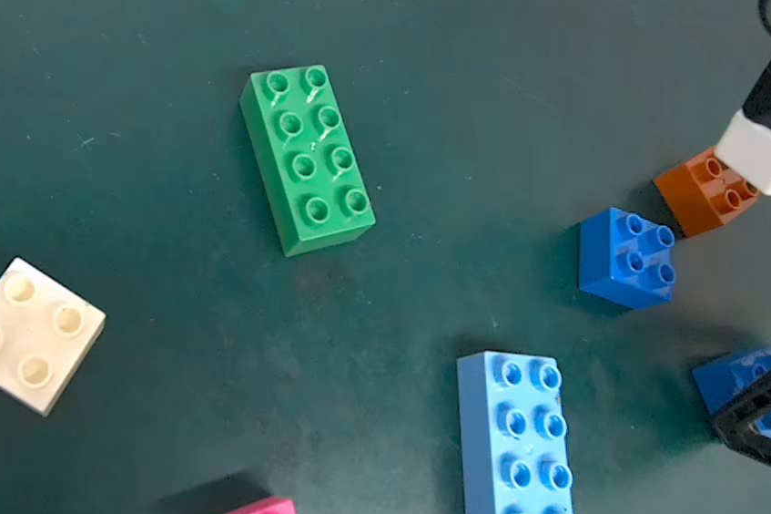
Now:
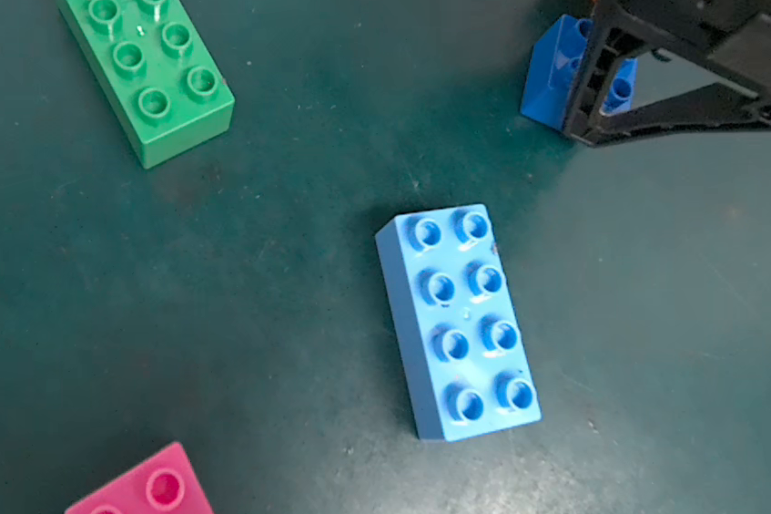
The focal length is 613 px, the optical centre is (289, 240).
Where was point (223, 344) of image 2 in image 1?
[323, 421]
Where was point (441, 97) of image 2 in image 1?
[526, 257]
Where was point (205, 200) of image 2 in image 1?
[328, 294]
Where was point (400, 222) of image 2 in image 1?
[489, 357]
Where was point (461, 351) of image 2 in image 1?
[523, 480]
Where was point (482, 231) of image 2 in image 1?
[553, 382]
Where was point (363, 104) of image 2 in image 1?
[464, 246]
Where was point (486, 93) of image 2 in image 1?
[562, 262]
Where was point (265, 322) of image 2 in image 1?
[359, 411]
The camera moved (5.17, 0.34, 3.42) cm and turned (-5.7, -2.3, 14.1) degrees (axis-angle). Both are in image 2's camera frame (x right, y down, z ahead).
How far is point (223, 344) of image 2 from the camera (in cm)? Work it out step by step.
In image 1: (323, 421)
Lens distortion: small, but non-square pixels can throw off triangulation
Estimated depth ≈ 18.3 cm
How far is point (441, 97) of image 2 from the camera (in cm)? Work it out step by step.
In image 1: (526, 257)
Lens distortion: small, but non-square pixels can throw off triangulation
Estimated depth ≈ 22.0 cm
